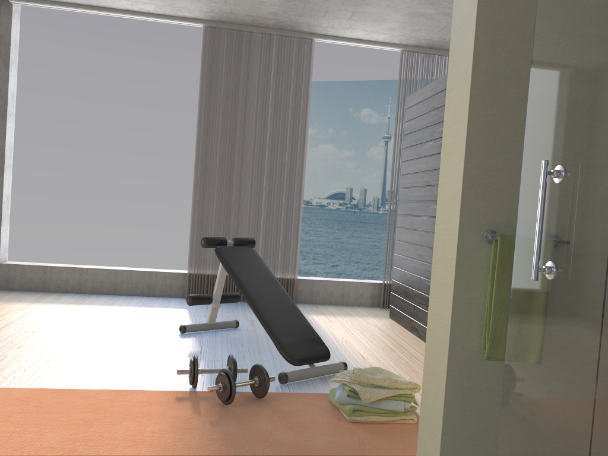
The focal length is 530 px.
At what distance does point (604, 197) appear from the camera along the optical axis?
1.15m

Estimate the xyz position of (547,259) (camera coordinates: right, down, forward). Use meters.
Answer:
(0.62, 0.08, 1.34)

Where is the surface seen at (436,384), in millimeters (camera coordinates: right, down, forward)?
(473, 558, 1877)

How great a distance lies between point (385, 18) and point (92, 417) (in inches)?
158

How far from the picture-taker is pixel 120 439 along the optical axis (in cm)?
217

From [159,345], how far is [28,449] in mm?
1560

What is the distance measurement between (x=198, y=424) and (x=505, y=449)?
1397 mm

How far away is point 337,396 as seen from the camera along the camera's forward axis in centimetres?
258

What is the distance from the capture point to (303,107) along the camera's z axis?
540cm

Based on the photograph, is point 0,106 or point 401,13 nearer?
point 401,13

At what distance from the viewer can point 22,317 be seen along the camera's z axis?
161 inches

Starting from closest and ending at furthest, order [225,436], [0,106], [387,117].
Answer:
[225,436], [0,106], [387,117]

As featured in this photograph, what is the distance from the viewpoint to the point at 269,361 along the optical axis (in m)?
3.40

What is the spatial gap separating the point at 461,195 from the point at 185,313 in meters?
3.40

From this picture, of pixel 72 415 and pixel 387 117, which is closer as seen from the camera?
pixel 72 415

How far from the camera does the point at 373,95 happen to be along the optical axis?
34.9 m

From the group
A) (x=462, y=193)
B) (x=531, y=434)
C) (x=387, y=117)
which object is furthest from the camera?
(x=387, y=117)

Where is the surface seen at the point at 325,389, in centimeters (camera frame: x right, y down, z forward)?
(12, 91, 295)

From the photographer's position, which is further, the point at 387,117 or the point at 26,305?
the point at 387,117

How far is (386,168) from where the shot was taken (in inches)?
1364

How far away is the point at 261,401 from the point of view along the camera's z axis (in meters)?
2.70

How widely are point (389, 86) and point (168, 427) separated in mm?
34341

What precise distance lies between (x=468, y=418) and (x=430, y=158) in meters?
2.86
